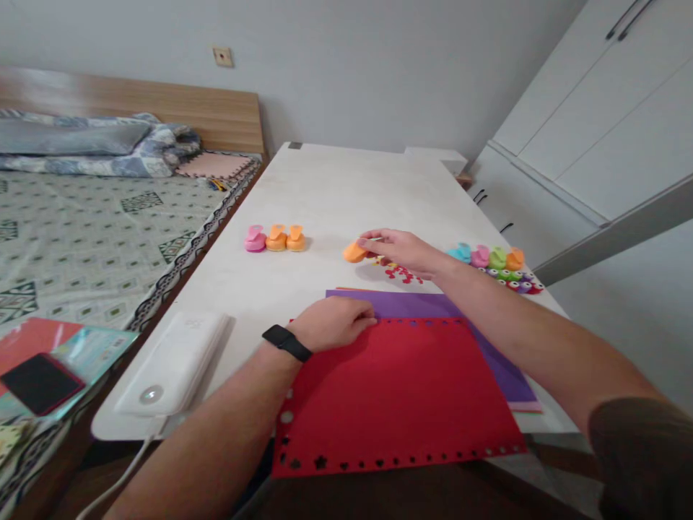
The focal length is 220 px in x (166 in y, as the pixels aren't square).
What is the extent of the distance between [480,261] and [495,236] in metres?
0.179

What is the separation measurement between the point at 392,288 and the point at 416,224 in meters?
0.270

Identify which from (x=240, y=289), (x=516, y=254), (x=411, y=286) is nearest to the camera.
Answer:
(x=240, y=289)

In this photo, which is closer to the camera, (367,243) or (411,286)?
(367,243)

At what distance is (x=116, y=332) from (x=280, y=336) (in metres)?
0.653

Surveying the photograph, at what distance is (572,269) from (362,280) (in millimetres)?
1162

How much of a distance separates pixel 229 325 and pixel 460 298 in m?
0.340

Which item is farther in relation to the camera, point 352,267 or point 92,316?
point 92,316

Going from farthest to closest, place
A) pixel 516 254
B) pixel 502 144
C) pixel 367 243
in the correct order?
pixel 502 144 → pixel 516 254 → pixel 367 243

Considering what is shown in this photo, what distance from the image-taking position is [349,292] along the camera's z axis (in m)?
0.423

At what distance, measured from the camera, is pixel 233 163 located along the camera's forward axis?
1.291 meters

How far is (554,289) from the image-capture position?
2.422 ft

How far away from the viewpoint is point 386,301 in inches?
16.30

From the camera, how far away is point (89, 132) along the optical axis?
114.2 cm

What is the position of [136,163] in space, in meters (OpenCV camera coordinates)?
(-1.046, -0.634, 1.115)

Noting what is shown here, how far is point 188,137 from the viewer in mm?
1353

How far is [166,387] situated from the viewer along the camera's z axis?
26.7 cm

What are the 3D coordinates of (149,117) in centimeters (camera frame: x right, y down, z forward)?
(-113.1, -108.0, 127.1)

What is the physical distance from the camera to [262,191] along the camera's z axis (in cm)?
62.4

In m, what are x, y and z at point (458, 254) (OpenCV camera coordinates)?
(0.245, -0.016, 0.488)

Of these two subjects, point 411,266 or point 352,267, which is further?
point 352,267

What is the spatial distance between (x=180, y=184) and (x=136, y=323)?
0.936m

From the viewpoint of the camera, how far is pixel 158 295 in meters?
0.699
